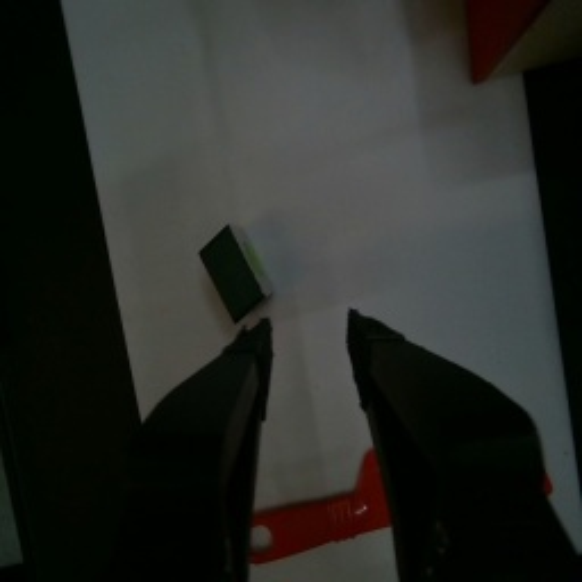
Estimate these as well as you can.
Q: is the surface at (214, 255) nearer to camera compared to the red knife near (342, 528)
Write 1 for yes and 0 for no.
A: 1
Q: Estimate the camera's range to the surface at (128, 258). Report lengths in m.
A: The surface at (128, 258) sits about 0.233 metres away.
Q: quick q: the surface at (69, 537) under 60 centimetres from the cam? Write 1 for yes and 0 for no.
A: 1
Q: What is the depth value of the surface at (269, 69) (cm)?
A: I'd estimate 21.5 centimetres.
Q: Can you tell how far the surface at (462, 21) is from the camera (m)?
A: 0.203 metres, roughly.
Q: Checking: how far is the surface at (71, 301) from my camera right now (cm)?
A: Maybe 23.8 centimetres.
